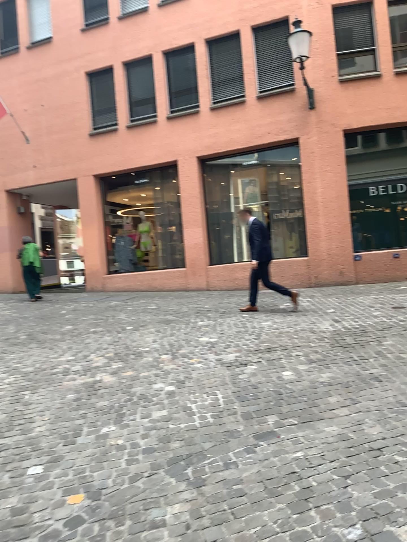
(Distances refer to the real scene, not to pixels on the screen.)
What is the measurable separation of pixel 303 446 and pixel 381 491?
639mm

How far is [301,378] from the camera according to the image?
390cm

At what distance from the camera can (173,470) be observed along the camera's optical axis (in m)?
2.66

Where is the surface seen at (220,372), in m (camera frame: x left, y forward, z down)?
(-0.17, 4.28, 1.02)

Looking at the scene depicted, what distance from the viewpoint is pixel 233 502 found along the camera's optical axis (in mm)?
2248

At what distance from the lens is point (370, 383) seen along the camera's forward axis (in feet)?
11.9

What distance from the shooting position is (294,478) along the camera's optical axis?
2.37 metres

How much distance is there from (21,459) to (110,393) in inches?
42.3

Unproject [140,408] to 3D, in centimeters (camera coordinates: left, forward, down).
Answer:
(50, 358, 114)

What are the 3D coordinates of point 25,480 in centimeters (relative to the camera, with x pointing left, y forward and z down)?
(106, 268, 129)

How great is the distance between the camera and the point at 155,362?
15.6 ft

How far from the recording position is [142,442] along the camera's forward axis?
3037 millimetres

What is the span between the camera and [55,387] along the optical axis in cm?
420

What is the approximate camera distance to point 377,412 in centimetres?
306

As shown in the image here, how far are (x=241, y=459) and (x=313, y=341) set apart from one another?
8.29 feet
